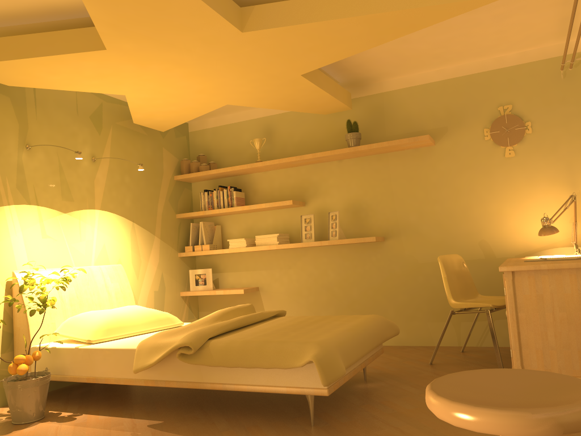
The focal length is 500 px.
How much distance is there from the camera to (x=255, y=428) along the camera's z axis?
2549mm

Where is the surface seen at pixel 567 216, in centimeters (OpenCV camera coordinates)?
(218, -1, 396)

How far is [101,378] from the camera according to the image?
120 inches

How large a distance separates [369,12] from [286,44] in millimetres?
561

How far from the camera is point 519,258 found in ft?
12.9

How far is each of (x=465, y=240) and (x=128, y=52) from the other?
9.85ft

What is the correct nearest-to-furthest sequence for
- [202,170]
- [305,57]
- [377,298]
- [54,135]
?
[305,57], [54,135], [377,298], [202,170]

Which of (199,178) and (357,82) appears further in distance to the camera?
(199,178)

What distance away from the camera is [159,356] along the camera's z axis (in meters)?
2.77

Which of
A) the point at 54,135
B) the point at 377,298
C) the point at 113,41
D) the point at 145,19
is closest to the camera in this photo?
the point at 145,19

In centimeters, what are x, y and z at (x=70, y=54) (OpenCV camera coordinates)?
(-132, -98, 301)

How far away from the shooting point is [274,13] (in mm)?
2867

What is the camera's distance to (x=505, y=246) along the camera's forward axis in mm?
4141

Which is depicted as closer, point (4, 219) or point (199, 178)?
point (4, 219)

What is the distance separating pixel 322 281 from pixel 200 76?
2.26 metres

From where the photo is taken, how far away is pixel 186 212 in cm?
537

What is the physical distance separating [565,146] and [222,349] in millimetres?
3128

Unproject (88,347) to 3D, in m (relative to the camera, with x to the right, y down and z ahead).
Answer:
(-1.25, 0.80, 3.12)

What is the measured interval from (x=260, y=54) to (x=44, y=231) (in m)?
2.08

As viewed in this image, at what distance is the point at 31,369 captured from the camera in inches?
131

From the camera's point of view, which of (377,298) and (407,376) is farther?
(377,298)

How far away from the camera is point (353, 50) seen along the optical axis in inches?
128

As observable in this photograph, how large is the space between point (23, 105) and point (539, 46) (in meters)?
4.02
